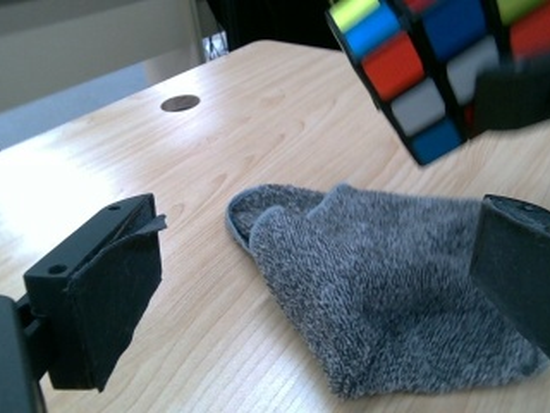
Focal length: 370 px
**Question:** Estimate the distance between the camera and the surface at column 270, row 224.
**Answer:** Approximately 206 millimetres

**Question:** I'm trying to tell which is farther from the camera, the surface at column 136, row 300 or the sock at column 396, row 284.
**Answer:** The sock at column 396, row 284

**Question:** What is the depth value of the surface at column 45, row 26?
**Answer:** Approximately 1322 millimetres

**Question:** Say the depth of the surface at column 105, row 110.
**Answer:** Approximately 467 millimetres

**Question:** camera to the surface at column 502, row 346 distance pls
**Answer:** Approximately 176 millimetres

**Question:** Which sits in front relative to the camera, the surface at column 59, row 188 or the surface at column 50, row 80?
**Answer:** The surface at column 59, row 188

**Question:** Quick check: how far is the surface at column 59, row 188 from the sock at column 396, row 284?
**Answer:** Approximately 305 millimetres

